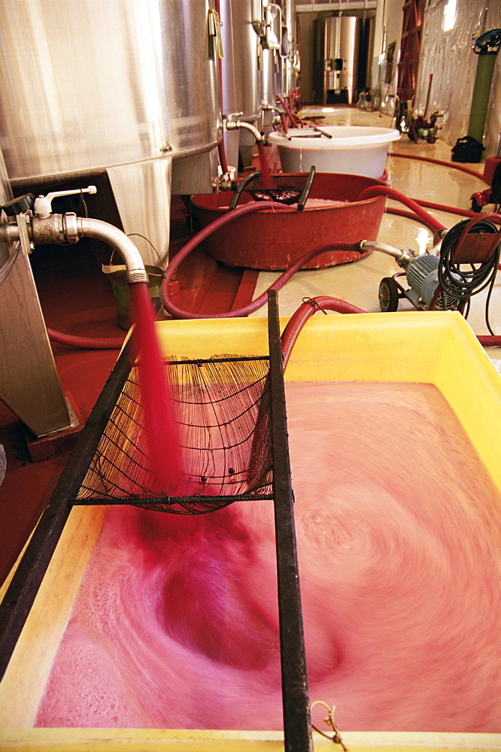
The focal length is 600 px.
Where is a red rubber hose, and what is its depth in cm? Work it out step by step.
Pixel: (264, 295)
Endpoints: (162, 289), (356, 244)
Size in the image = √((356 - 162)² + (289 - 244)²) = 199 px
Physical size ≈ 112.0 cm
Distance = focal length × physical size / size in the image = 600 × 112.0 / 199 = 337.7 cm
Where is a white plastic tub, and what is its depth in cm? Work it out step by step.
Pixel: (338, 150)
Endpoints: (279, 151), (398, 139)
Size in the image = √((398 - 279)² + (151 - 139)²) = 120 px
Physical size ≈ 99.9 cm
Distance = focal length × physical size / size in the image = 600 × 99.9 / 120 = 499.5 cm
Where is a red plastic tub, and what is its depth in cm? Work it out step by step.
Pixel: (295, 226)
Endpoints: (204, 241), (384, 211)
Size in the image = √((384 - 204)² + (241 - 211)²) = 182 px
Physical size ≈ 112.7 cm
Distance = focal length × physical size / size in the image = 600 × 112.7 / 182 = 371.5 cm
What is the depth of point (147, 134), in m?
2.752
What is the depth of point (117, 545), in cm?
204.2
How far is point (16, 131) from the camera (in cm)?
241.9
